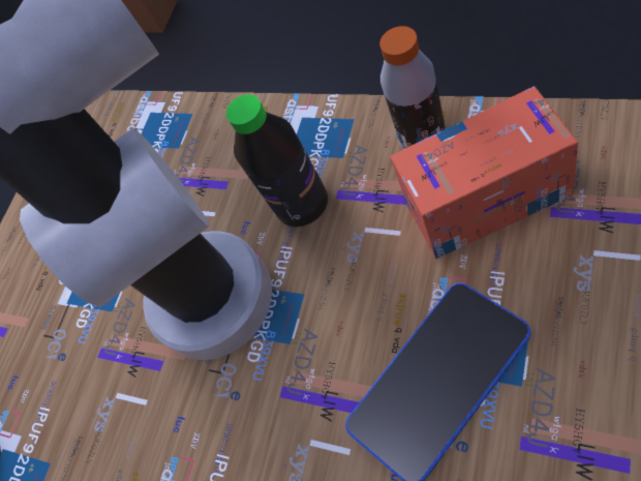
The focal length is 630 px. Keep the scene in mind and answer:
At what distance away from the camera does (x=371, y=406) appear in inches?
20.13

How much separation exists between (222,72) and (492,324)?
1.537 metres

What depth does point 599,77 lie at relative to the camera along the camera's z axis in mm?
1495

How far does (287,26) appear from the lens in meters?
1.885

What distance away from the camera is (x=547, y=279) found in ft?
1.723

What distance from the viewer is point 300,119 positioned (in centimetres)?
68.3

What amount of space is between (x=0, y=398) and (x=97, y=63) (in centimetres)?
41.8

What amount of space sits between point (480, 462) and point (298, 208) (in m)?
0.269

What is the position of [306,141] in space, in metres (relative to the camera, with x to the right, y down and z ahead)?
(-0.015, -0.105, 0.667)

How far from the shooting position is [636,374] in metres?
0.473

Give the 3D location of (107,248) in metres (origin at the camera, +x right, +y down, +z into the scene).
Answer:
(-0.145, 0.006, 0.428)

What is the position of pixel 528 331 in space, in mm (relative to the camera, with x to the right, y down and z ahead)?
(166, 72, 503)

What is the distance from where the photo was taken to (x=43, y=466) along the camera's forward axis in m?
0.582

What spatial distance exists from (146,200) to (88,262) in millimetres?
58

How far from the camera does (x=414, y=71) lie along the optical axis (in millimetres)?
523

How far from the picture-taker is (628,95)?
1450 mm
